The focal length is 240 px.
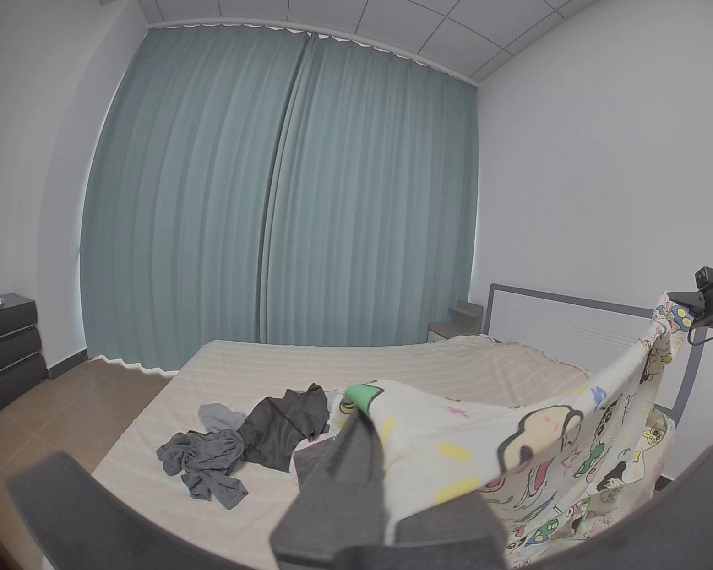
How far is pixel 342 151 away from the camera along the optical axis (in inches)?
63.34

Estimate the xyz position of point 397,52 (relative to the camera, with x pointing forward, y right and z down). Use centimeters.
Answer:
(154.8, 31.1, -211.7)

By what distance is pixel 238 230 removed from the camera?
152.5 centimetres

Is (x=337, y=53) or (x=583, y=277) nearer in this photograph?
(x=583, y=277)

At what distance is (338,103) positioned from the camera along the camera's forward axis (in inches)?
60.81

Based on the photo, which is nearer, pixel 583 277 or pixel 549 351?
pixel 583 277

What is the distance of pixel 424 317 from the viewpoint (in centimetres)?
198.7

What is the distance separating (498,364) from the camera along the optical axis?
1110mm

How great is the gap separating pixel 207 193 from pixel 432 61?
2300mm

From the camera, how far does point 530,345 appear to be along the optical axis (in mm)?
1308

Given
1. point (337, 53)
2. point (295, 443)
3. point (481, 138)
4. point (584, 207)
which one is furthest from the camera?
point (481, 138)

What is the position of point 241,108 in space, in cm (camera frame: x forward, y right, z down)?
(139.0, -89.1, -126.4)

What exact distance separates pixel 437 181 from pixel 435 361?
1432mm

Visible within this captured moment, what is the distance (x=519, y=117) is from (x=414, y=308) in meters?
1.819

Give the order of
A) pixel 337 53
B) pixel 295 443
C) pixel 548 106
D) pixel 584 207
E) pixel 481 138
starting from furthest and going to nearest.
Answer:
pixel 481 138 → pixel 337 53 → pixel 548 106 → pixel 584 207 → pixel 295 443

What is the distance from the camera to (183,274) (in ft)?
4.859

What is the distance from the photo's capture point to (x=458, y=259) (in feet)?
6.431

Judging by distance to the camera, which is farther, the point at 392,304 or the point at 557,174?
the point at 392,304

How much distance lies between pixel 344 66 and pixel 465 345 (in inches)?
95.03

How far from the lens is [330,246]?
5.524 ft

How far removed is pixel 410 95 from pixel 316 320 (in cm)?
204.7

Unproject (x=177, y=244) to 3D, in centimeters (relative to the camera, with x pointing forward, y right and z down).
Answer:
(144.5, -125.3, -25.3)

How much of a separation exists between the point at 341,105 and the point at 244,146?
80.0cm
